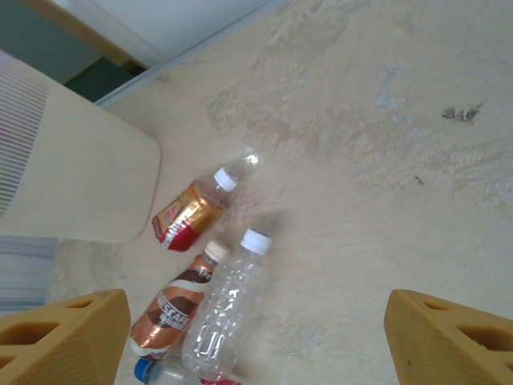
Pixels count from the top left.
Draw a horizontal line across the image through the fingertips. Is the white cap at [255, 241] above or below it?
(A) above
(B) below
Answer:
(A)
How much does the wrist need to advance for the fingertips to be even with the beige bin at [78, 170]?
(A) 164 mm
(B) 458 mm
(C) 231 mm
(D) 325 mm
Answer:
(D)
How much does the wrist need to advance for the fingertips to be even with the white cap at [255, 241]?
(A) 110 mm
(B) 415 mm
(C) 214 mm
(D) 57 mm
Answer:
(C)
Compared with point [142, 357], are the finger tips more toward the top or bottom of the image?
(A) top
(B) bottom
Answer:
(A)
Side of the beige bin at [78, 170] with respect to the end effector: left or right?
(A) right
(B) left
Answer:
(B)
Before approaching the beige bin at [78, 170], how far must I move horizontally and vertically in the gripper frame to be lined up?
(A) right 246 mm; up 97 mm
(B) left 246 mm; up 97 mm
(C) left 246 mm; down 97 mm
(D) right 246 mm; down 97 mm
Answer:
(C)
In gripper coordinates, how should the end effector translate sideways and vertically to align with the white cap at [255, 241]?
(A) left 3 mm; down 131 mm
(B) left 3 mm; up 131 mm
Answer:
(A)
